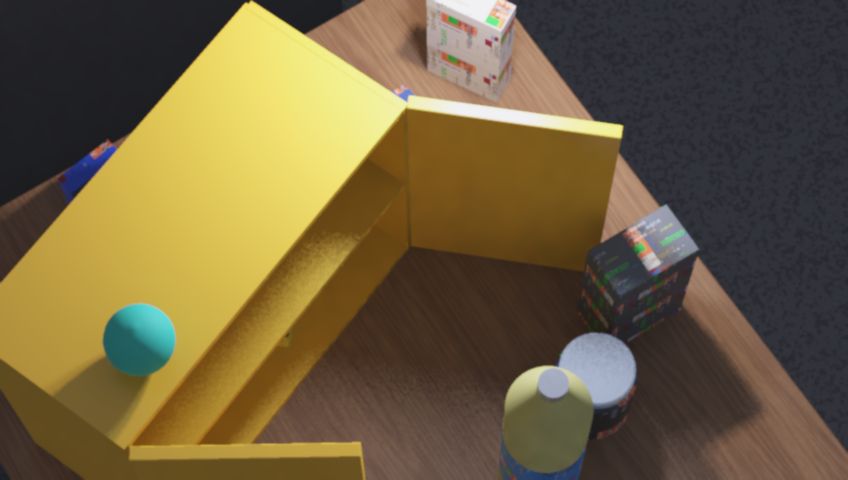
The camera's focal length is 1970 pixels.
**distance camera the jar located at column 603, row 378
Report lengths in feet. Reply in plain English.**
6.8 feet, roughly.

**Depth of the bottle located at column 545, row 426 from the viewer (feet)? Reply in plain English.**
Estimated at 6.3 feet.

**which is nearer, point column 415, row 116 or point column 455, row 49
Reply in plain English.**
It looks like point column 415, row 116 is nearer.

